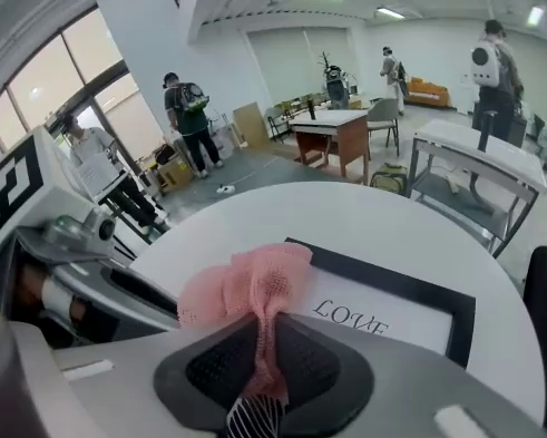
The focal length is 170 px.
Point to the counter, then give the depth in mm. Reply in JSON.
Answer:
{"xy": [379, 214], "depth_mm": 160}

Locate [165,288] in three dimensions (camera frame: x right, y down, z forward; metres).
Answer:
(-0.131, 0.083, 0.172)

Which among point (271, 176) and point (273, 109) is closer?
point (271, 176)

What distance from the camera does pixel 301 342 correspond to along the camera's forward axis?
0.240ft

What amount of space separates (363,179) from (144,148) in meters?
3.96

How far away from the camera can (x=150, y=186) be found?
2.54 m

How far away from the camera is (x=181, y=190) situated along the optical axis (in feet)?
8.44

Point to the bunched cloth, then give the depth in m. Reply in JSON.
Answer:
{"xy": [243, 286], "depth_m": 0.114}

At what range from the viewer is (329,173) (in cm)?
163.0

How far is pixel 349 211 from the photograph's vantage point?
17.7 cm

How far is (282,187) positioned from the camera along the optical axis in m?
0.26

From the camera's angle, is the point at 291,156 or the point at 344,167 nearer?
the point at 344,167

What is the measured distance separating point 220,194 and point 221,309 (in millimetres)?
1983

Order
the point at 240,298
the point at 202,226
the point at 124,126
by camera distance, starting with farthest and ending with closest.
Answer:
the point at 124,126 > the point at 202,226 > the point at 240,298

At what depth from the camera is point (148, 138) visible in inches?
111.75

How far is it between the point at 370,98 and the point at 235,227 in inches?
253.34

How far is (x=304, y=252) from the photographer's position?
127 mm

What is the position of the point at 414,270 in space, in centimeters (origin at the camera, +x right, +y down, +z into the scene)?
(11.2, 3.8, 10.7)

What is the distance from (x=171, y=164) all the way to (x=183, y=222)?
2881 millimetres
